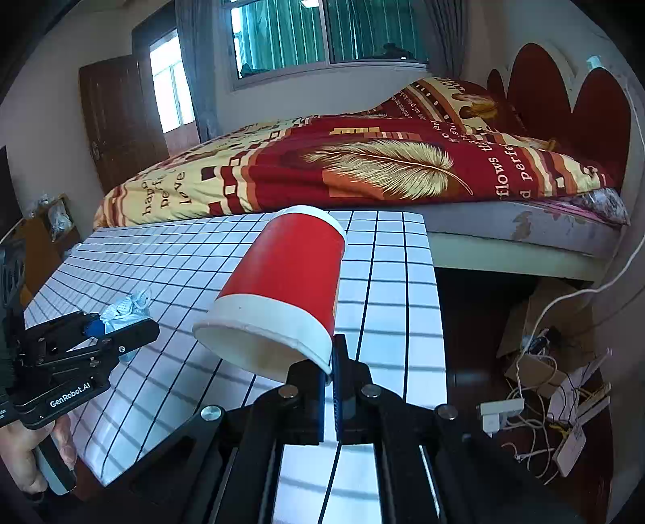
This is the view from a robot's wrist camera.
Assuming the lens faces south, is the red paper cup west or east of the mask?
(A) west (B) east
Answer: A
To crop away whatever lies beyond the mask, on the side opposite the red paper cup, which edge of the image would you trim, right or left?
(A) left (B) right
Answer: A
